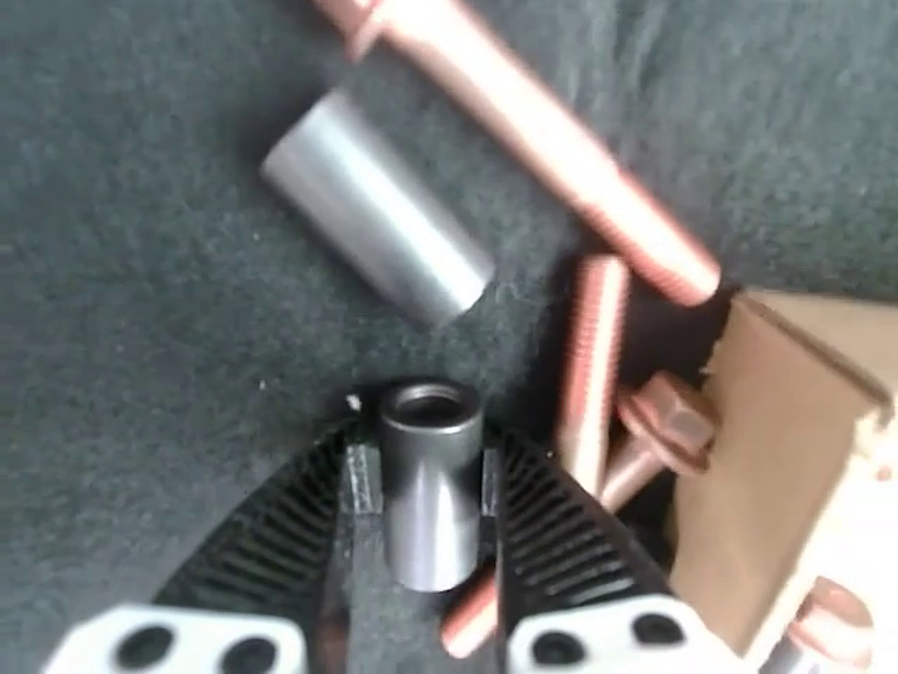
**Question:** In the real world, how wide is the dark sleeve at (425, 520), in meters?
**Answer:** 0.019 m.

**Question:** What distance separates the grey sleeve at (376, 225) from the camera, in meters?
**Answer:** 0.103 m.

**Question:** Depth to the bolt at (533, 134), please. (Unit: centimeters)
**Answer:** 10.9 cm.

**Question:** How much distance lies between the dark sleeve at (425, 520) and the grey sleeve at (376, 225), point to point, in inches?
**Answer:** 2.1 in.

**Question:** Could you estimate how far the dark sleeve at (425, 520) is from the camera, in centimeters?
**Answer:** 11.7 cm.

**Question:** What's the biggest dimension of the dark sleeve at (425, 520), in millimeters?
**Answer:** 40 mm.

